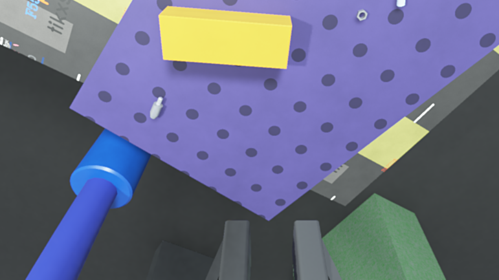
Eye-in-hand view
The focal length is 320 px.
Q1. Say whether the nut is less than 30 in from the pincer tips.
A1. yes

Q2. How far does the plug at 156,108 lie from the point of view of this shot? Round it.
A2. ~16 in

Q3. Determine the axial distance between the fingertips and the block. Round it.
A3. ~10 in

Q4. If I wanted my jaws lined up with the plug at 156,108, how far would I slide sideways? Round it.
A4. left 5 in

